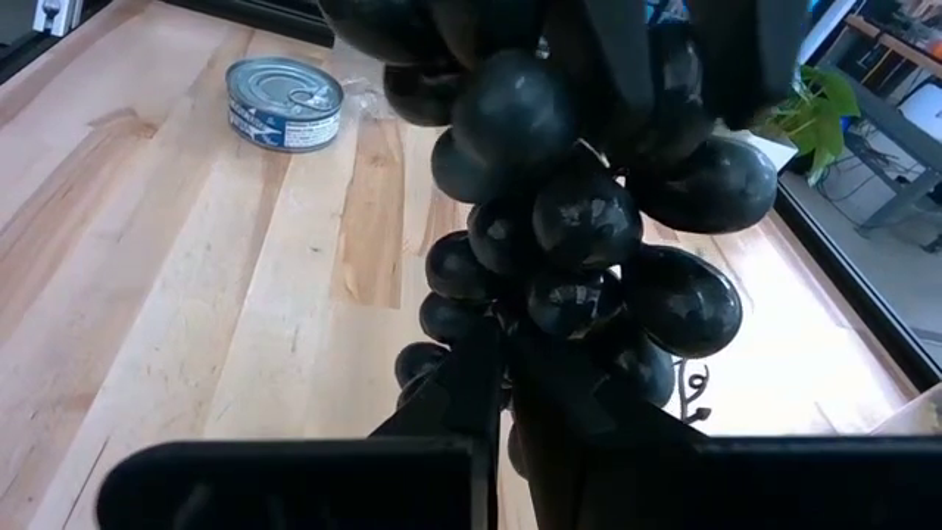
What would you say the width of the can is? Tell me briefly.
Probably around 3.1 in.
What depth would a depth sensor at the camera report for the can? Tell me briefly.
That's 14.1 in.
